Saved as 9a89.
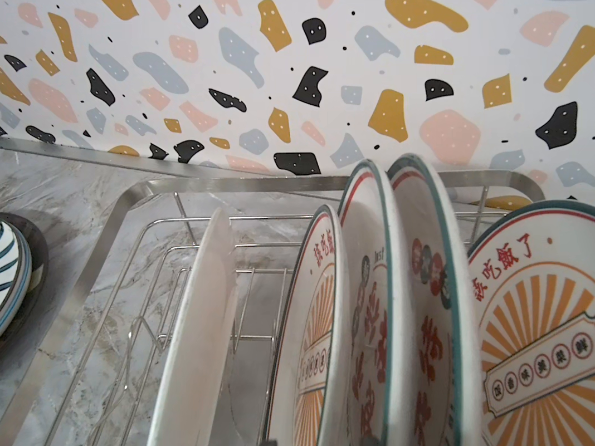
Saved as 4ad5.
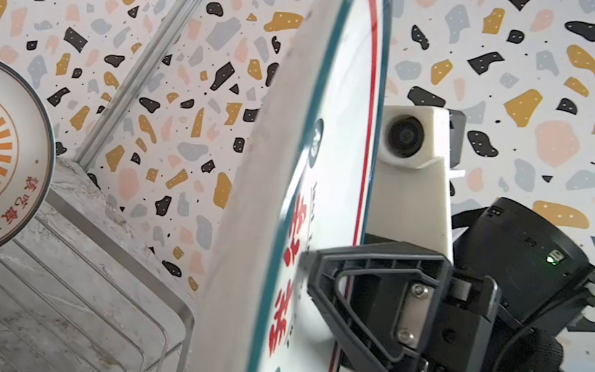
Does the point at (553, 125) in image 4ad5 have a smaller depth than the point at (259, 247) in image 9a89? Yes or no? no
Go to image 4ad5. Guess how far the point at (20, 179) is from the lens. 336 millimetres
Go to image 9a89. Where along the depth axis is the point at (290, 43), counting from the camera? 360 millimetres
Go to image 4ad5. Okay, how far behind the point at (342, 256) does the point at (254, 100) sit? 608 millimetres
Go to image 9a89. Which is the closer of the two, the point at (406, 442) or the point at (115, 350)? the point at (406, 442)
